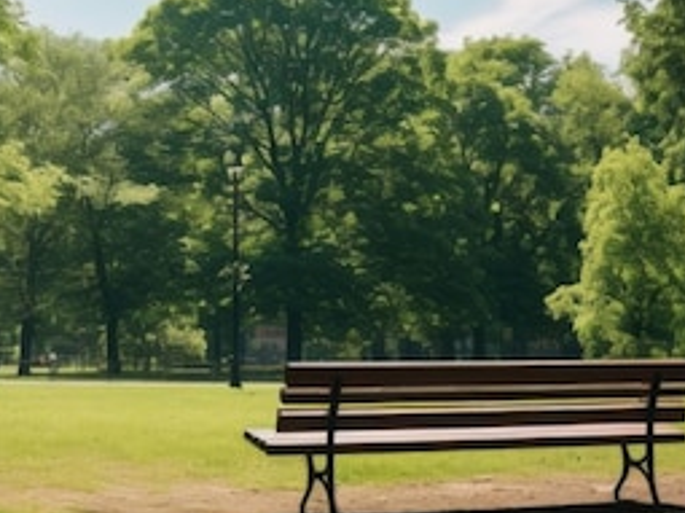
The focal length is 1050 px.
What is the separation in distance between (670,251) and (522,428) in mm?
36784

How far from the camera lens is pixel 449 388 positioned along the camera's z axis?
7274 mm

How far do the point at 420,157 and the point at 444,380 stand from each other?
42.8 meters

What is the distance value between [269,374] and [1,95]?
18814 mm

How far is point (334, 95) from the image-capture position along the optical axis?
4856cm

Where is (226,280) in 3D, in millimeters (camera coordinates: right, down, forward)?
(-5118, 1061, 45967)

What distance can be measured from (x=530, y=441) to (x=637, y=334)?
36.1m

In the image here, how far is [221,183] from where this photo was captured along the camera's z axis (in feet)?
161

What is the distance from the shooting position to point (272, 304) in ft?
148

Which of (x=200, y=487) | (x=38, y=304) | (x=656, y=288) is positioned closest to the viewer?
(x=200, y=487)

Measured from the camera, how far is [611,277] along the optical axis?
141 feet

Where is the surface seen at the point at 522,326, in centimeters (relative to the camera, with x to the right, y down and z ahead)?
(934, 364, 5778)

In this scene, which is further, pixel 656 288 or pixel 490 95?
pixel 490 95

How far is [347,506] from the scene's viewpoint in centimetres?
833

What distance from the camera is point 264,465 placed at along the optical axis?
34.7ft

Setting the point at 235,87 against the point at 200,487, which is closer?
the point at 200,487

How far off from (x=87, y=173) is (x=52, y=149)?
232 cm

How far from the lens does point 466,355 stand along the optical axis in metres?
78.8

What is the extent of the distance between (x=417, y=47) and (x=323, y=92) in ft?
16.0

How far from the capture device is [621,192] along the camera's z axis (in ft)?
141

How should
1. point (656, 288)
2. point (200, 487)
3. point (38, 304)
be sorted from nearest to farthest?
point (200, 487) < point (656, 288) < point (38, 304)

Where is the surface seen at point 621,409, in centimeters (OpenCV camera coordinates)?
(202, 112, 817)
